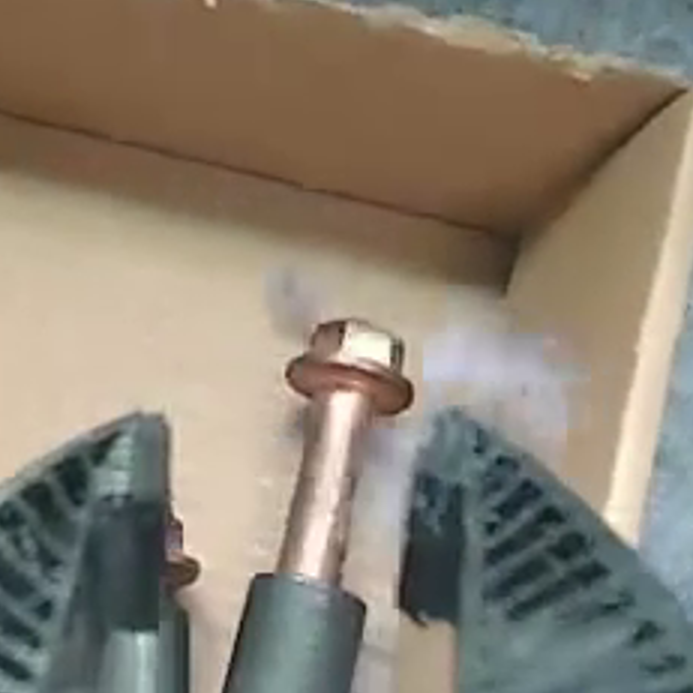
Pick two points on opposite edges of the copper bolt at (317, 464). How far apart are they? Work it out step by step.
True span ≈ 3.9 cm
Endpoints: (277, 567), (373, 324)
Span in pixels = √((373 - 277)² + (567 - 324)²) = 261 px
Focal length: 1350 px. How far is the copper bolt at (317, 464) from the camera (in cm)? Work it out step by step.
Distance = focal length × true span / span in pixels = 1350 × 3.9 / 261 = 20.2 cm
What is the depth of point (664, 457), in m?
0.214
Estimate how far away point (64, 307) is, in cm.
23.3
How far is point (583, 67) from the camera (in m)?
0.194
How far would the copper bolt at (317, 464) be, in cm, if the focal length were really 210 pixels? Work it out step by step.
Distance = focal length × true span / span in pixels = 210 × 3.9 / 261 = 3.1 cm
